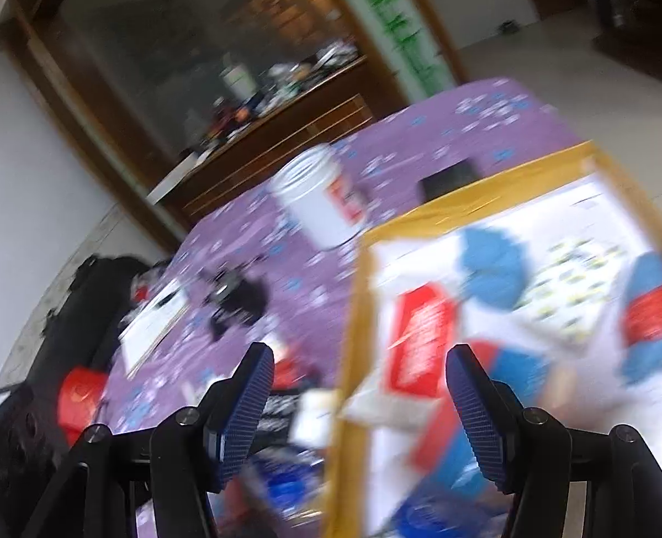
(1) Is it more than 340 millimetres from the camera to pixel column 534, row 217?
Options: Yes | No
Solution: No
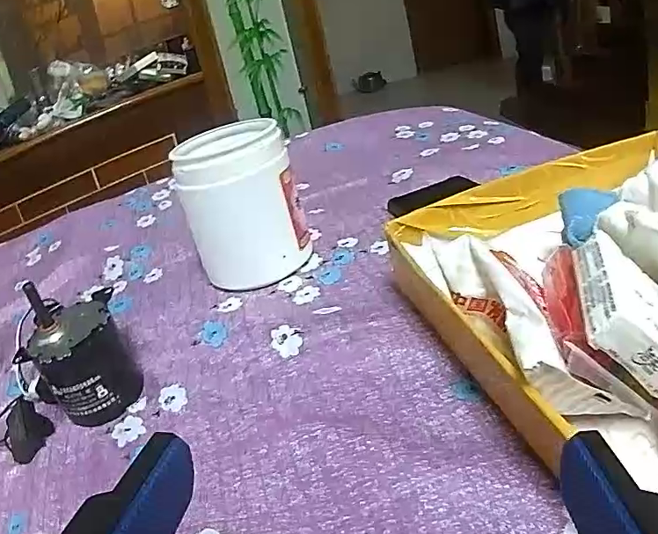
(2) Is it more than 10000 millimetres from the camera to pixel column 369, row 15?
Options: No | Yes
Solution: No
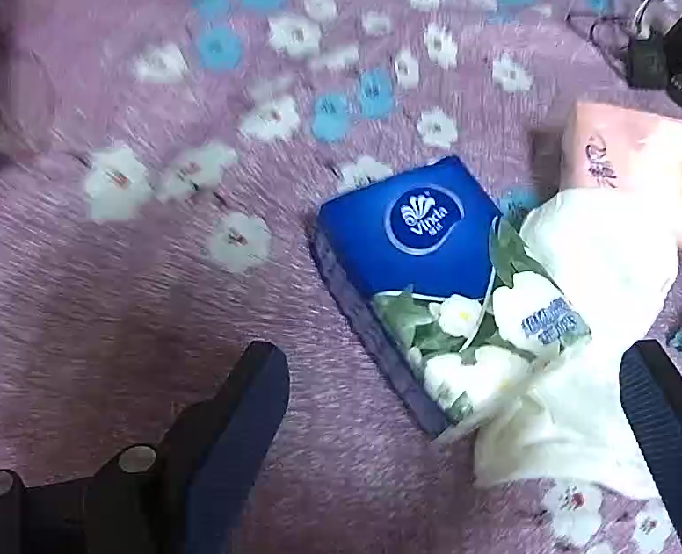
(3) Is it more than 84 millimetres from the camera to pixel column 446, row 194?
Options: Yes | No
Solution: Yes
